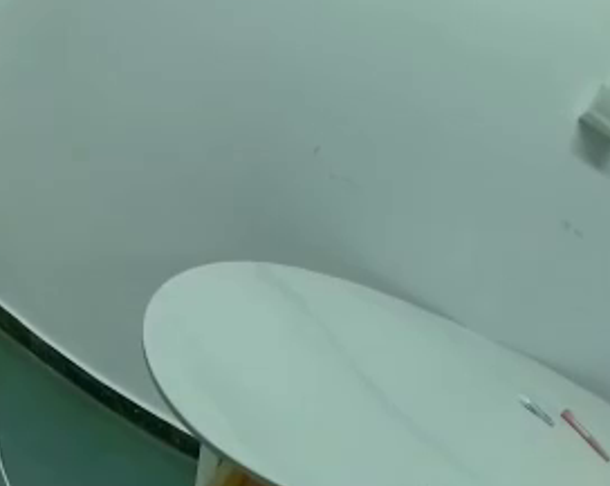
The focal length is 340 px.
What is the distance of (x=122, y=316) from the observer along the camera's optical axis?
98.2cm

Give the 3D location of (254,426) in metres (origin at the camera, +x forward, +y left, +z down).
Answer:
(0.229, 0.043, 0.130)

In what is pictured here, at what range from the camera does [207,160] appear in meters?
0.841

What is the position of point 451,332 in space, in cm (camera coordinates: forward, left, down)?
(60.5, -28.5, 17.2)

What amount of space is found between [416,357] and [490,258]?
1.141 feet

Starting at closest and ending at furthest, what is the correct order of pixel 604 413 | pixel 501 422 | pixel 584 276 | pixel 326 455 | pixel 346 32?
pixel 326 455 → pixel 501 422 → pixel 604 413 → pixel 584 276 → pixel 346 32

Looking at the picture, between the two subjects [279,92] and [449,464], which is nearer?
[449,464]

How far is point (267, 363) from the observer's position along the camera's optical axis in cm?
31.4

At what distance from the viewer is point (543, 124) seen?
59.5 centimetres

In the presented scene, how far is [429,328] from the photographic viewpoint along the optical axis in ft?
1.909

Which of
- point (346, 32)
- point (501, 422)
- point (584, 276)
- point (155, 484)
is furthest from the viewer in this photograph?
point (155, 484)

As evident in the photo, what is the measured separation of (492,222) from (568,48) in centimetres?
43.2

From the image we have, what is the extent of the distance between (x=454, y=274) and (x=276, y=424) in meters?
0.560

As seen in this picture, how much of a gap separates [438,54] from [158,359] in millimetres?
733

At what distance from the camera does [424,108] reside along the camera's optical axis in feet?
2.218

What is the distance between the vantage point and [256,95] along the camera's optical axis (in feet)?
2.597

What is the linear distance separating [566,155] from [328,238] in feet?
1.793

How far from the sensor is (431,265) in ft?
2.267

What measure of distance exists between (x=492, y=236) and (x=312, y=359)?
0.506 meters

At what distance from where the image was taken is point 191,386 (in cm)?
25.3

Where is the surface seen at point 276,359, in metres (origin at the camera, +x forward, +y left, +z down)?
(0.328, 0.031, 0.112)

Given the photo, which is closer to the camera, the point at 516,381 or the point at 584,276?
the point at 516,381
